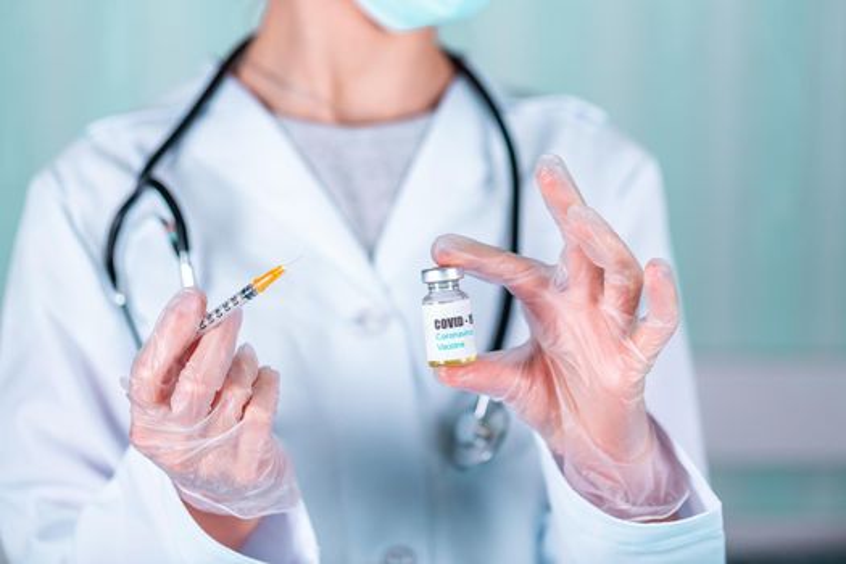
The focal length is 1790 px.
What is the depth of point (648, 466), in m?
0.794
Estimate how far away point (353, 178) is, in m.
0.916
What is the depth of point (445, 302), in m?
0.734
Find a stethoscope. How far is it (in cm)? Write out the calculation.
Location: (468, 424)
Endpoints: (145, 163), (503, 344)
Size in pixels = √((503 − 145)² + (344 − 163)²) = 401 px
True size ≈ 19.1 cm
Distance from the camera = focal length × true size / size in pixels = 1790 × 19.1 / 401 = 85.3 cm
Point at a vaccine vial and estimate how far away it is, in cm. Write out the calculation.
Location: (447, 318)
Endpoints: (440, 268), (453, 364)
Size in pixels = √((453 − 440)² + (364 − 268)²) = 97 px
True size ≈ 4.0 cm
Distance from the camera = focal length × true size / size in pixels = 1790 × 4.0 / 97 = 73.8 cm
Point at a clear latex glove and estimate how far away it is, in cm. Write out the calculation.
Location: (584, 355)
Endpoints: (542, 158), (638, 519)
Size in pixels = √((638 − 542)² + (519 − 158)²) = 374 px
True size ≈ 16.1 cm
Distance from the camera = focal length × true size / size in pixels = 1790 × 16.1 / 374 = 77.1 cm
